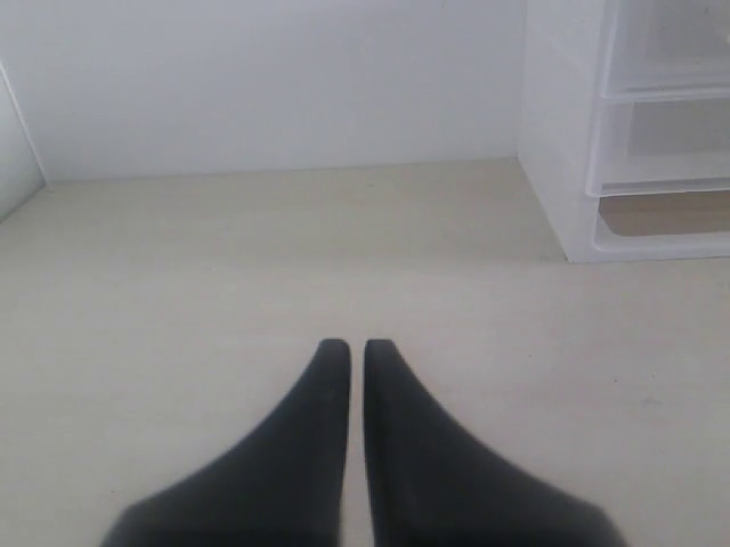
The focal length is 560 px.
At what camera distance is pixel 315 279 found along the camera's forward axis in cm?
46.3

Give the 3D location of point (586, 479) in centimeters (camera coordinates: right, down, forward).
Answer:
(11.5, 11.9, 29.1)

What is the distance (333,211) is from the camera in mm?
565

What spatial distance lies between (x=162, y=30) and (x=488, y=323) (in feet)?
1.43

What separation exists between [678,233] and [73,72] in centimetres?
60.6

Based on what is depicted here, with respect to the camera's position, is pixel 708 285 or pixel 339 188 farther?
pixel 339 188

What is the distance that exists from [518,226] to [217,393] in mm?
299

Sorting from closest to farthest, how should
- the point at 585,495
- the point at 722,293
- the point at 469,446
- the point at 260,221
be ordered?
the point at 469,446
the point at 585,495
the point at 722,293
the point at 260,221

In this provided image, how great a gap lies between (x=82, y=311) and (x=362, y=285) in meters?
0.22

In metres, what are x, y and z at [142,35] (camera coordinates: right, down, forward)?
(-0.224, -0.216, 0.575)

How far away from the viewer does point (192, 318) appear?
16.99 inches

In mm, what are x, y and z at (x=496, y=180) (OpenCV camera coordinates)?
(141, -71, 593)

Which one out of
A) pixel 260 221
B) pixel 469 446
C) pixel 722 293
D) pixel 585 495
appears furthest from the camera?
pixel 260 221

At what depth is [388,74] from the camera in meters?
0.59

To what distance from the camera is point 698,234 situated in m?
0.46

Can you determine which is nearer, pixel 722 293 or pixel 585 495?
pixel 585 495

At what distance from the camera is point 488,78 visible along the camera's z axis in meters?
0.59

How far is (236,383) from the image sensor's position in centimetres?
36.8

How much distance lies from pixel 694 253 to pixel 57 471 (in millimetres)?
471

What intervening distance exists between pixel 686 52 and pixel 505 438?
280mm

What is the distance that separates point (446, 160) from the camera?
0.64 m

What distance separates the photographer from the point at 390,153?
635 millimetres

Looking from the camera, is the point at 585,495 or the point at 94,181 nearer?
the point at 585,495
